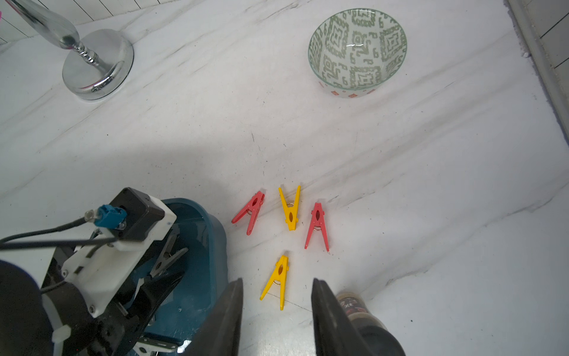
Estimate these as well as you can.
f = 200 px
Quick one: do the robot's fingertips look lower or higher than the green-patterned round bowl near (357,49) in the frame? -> The robot's fingertips are lower in the frame.
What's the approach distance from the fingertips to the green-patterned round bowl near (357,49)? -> That'd be 28.6 centimeters.
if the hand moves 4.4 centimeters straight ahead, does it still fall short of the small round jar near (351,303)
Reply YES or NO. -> YES
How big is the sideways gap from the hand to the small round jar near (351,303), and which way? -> Approximately 7.2 centimeters to the right.
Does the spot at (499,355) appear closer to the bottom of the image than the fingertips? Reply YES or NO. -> YES.
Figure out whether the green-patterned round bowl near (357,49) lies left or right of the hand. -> Confirmed: right.
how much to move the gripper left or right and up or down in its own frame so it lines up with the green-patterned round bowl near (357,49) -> It's 11.6 centimeters to the right and 11.6 centimeters up.
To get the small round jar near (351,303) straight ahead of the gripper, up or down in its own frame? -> In the gripper frame, pointing straight at the small round jar near (351,303) requires the gripper to move down.
